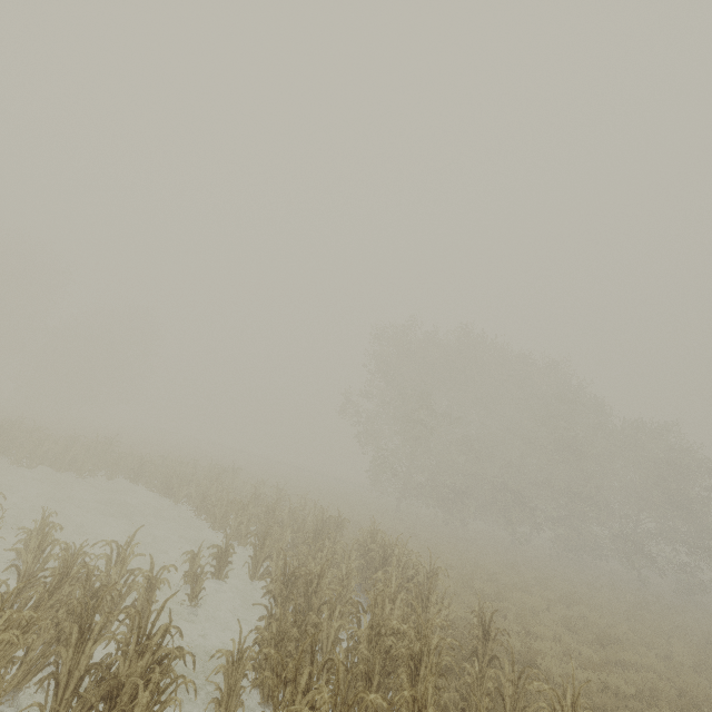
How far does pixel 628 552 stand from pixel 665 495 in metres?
4.62

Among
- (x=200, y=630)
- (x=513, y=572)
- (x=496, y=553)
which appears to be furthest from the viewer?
(x=496, y=553)

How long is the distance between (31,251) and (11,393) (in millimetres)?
30210

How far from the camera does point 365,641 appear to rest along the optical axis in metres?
6.31

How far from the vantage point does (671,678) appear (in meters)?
9.95

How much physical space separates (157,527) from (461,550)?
1625cm

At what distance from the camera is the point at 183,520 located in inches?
647

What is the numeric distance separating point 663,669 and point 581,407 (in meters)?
21.4

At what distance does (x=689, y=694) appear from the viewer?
9031mm

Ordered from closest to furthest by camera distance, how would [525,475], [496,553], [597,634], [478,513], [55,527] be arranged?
[55,527]
[597,634]
[496,553]
[478,513]
[525,475]

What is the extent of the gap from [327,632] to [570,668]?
671cm

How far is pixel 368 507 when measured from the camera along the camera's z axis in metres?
30.6

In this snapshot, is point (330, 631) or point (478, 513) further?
point (478, 513)

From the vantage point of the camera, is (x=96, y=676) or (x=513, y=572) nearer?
(x=96, y=676)

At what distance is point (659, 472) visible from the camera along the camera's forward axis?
25172 millimetres

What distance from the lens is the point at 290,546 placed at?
13281 mm

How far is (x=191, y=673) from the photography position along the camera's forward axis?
6707mm

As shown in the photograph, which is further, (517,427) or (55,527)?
(517,427)

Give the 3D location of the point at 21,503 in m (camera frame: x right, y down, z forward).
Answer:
(-12.85, 5.67, 13.69)

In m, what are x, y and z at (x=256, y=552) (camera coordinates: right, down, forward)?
(-2.90, 5.73, 10.38)

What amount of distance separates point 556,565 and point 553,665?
62.5ft
